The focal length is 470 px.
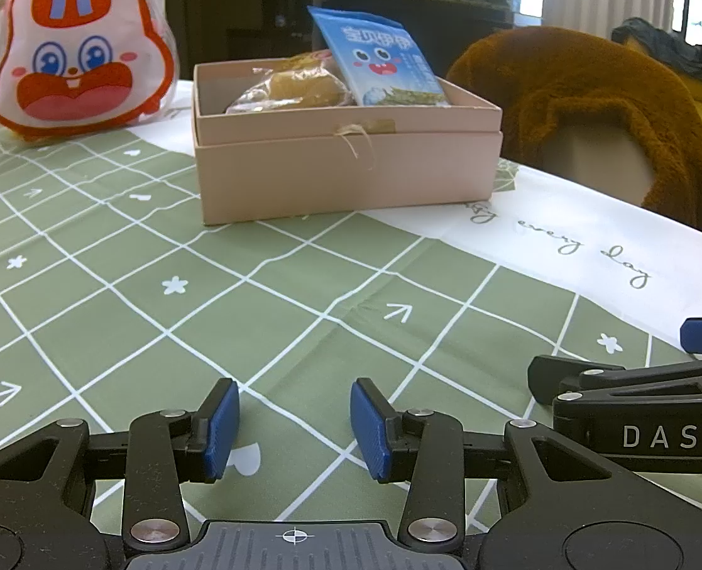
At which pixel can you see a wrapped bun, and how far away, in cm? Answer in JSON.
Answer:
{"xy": [293, 91], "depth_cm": 29.6}

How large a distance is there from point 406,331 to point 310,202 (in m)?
0.117

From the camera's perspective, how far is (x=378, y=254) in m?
0.256

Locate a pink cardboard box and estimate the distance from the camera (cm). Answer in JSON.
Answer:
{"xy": [349, 166], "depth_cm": 27.6}

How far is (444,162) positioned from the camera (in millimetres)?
294

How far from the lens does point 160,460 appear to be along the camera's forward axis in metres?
0.074

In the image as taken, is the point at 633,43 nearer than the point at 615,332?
No

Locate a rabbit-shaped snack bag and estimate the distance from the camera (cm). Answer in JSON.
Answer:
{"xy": [77, 49], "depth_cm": 36.2}

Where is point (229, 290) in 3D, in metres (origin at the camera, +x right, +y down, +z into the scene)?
(-0.058, 0.003, 0.220)

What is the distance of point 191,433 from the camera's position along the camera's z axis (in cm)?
9.3

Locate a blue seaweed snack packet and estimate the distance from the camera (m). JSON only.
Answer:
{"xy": [373, 58], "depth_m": 0.312}

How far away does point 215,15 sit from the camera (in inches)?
104.94

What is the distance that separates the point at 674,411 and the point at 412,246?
0.183 m

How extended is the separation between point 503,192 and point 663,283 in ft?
0.455

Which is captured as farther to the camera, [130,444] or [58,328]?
[58,328]

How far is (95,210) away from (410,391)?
241 mm

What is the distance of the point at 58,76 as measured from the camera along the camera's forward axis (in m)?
0.365

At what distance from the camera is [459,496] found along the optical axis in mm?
70

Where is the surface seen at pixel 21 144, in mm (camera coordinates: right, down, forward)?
(-341, -150, 390)

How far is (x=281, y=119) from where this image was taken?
249 mm

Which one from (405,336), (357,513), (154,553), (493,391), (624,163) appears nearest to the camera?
(154,553)
